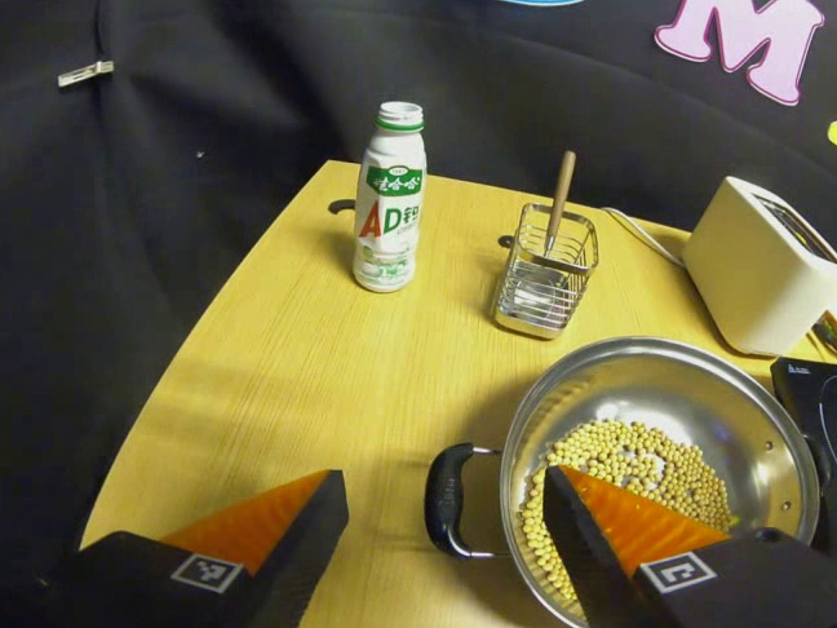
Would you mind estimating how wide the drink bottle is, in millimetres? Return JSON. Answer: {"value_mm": 58}
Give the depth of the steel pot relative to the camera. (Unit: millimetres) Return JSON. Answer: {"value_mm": 291}
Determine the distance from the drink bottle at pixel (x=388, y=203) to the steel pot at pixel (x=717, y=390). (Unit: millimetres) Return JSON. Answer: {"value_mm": 340}
